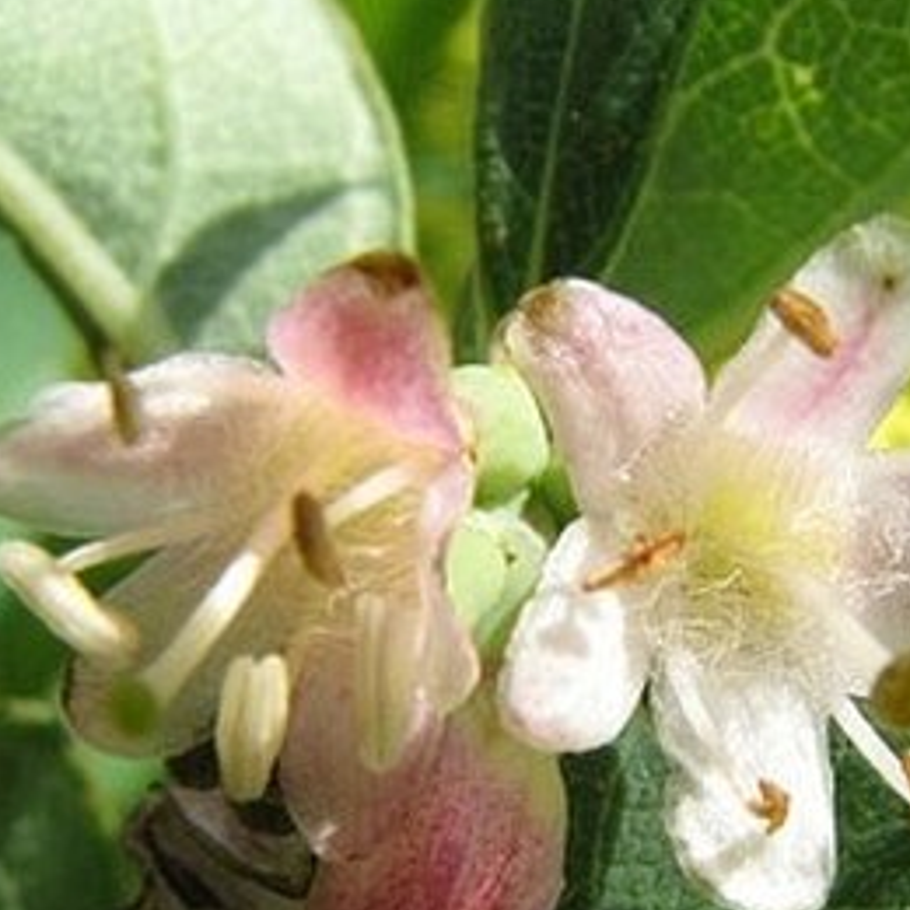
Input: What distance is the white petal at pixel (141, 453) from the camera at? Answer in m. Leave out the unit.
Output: 0.084
